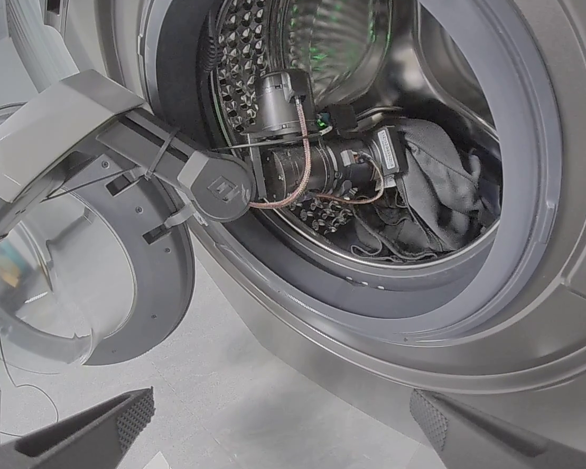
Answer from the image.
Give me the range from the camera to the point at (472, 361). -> I'd estimate 6.7 inches.
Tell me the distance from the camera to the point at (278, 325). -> Maybe 15.8 inches.
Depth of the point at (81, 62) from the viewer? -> 10.2 inches.
